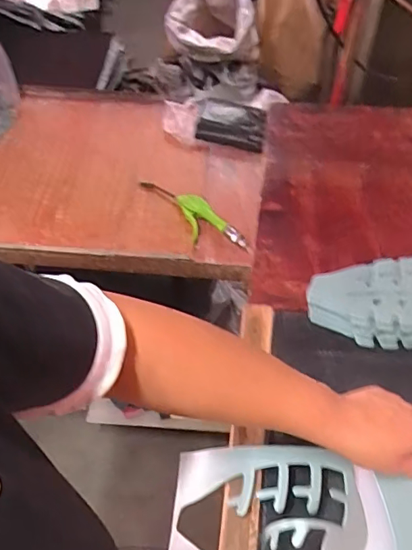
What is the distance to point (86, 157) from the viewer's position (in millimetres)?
1179

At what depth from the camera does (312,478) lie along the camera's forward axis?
0.423 meters

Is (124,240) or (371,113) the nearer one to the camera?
(371,113)

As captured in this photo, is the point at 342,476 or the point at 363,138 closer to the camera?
the point at 342,476

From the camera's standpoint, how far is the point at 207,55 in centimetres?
223.0

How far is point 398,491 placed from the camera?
0.416 meters

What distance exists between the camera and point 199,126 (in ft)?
3.730

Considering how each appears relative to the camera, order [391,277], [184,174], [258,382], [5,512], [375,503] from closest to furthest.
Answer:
[5,512] < [258,382] < [375,503] < [391,277] < [184,174]

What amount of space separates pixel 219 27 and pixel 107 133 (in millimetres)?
1454

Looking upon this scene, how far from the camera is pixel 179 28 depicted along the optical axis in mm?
2279

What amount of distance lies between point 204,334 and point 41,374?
13.3 cm

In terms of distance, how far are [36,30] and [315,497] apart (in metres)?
2.487

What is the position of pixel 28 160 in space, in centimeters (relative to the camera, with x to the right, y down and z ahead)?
(-37.1, -22.8, 112.4)

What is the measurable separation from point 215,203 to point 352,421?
75.4 cm

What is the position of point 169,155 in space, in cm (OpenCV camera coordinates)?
(-7.5, -24.2, 112.7)

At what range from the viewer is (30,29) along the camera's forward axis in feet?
8.084

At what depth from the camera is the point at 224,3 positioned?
226.2 cm

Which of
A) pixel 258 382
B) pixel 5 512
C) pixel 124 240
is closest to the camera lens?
pixel 5 512

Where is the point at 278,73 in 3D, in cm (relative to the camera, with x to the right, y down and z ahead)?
(29.2, -76.6, 211.5)

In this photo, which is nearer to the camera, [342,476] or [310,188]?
[342,476]

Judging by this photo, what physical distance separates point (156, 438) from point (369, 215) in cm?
97.9

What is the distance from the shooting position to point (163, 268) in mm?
955

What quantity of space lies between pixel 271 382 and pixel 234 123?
2.793ft
